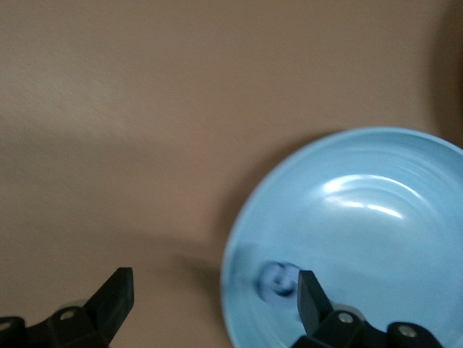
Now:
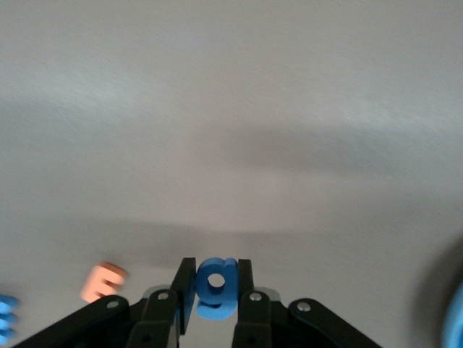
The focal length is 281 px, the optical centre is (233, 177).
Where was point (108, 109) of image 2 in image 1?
out of view
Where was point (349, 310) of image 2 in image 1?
[111, 210]
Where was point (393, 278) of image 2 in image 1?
[165, 177]
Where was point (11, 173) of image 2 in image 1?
out of view
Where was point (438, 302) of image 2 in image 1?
[217, 219]
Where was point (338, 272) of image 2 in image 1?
[102, 158]
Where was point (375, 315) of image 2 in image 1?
[141, 222]
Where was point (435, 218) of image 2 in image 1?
[218, 114]
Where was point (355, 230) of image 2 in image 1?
[125, 110]
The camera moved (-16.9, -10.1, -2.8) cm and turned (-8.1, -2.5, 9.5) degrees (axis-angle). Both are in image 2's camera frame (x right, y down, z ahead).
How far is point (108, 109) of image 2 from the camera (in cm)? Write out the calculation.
Same point in image 1: out of view, so can't triangulate
Depth ≈ 19.3 cm
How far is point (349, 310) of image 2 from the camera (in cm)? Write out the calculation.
Same point in image 1: (111, 210)
Lens distortion: small
With the camera's turn undone = (111, 210) rotated by (8.1, 2.5, -9.5) degrees = (130, 188)
Shift in x = 130 - 349 = -219 px
Pixels from centre = 130 - 233 = -103 px
Depth = (focal length × move right - pixels from centre × move ahead) / shift = (281 × (-16.9) - (-103) × (-2.8)) / (-219) = (-4748.9 - 288.4) / (-219) = -5037.3 / (-219) = 23.0 cm
